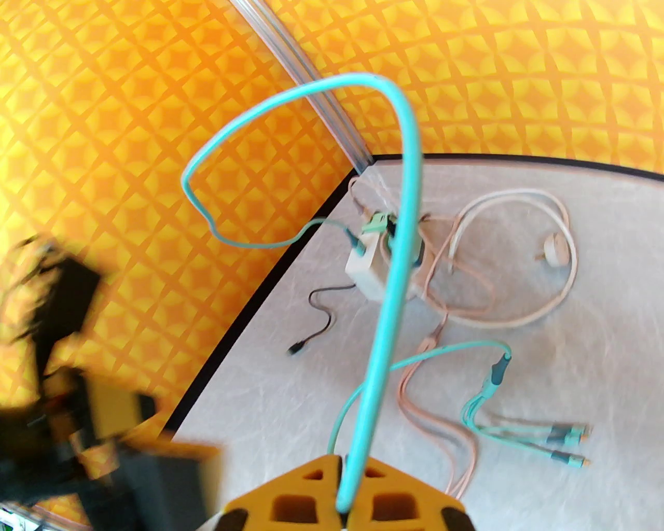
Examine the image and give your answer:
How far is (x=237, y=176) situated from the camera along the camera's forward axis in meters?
0.553

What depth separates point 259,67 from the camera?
0.517m

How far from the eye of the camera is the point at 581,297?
29.0cm

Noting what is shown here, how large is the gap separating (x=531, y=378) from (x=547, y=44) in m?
0.396

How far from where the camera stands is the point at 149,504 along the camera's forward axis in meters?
0.111

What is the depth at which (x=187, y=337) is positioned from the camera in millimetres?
549

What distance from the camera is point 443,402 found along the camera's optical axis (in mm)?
316

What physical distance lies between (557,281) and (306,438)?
33.0 cm

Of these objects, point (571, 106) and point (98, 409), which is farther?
point (571, 106)

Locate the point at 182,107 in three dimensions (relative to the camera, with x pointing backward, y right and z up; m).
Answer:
(-0.457, -0.245, 0.283)

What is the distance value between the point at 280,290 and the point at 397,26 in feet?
1.519

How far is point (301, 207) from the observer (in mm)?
652

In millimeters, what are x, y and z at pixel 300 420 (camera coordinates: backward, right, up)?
(-394, -43, -162)

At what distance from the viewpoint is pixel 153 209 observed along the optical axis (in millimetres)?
473

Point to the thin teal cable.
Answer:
[383, 310]

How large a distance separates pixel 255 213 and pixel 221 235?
0.243 ft

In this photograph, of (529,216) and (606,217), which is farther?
(529,216)
